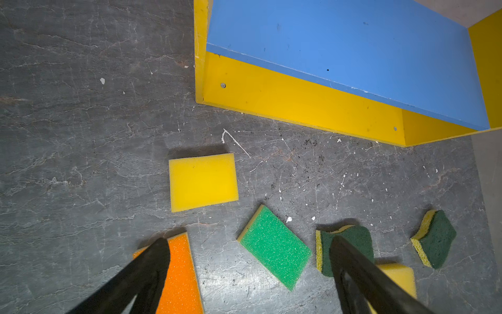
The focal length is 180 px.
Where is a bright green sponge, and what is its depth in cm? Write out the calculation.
Pixel: (265, 238)
Opposite edges: (249, 221), (302, 271)
Size in the image = sqrt((302 - 249)**2 + (271 - 221)**2) = 73 px
Physical size ~ 11.9 cm
Depth = focal length * physical size / size in the image = 180 * 11.9 / 73 = 29.3 cm
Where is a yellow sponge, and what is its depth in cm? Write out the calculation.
Pixel: (203, 178)
Opposite edges: (170, 186), (236, 178)
Size in the image = sqrt((236 - 170)**2 + (186 - 178)**2) = 66 px
Physical size ~ 9.7 cm
Depth = focal length * physical size / size in the image = 180 * 9.7 / 66 = 26.5 cm
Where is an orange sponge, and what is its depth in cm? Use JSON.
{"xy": [180, 298], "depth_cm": 23.9}
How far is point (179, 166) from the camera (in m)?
0.26
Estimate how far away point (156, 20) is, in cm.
32.1
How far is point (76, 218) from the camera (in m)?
0.24
